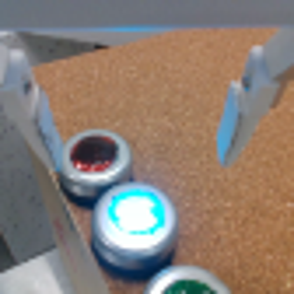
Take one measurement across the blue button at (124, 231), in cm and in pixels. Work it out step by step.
Actual size ≈ 6.3 cm
Edge pixels: (92, 231), (176, 231)
Size in pixels = 176 - 92 = 84 px
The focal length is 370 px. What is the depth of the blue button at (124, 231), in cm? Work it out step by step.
Depth = focal length * actual size / size in pixels = 370 * 6.3 / 84 = 27.8 cm
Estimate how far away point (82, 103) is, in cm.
44.2
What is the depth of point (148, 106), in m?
0.438
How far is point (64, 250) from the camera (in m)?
0.566
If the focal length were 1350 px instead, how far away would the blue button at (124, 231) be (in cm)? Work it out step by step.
Depth = focal length * actual size / size in pixels = 1350 * 6.3 / 84 = 101.2 cm
